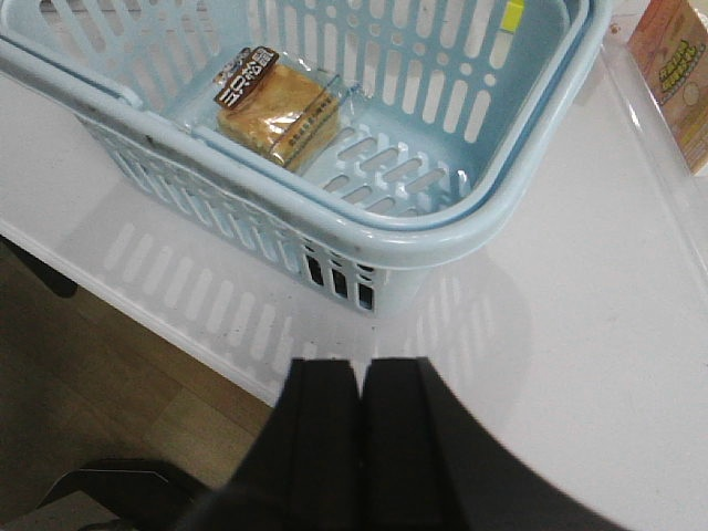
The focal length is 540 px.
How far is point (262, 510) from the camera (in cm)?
7.1
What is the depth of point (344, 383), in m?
0.104
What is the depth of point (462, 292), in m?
0.414
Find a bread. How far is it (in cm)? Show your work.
Location: (285, 121)
Opposite edges: (251, 92), (322, 148)
Apparent span = sqrt((322 - 251)^2 + (148 - 92)^2) = 90 px
True span ≈ 7.0 cm
Depth = focal length * true span / apparent span = 540 * 7.0 / 90 = 42.0 cm
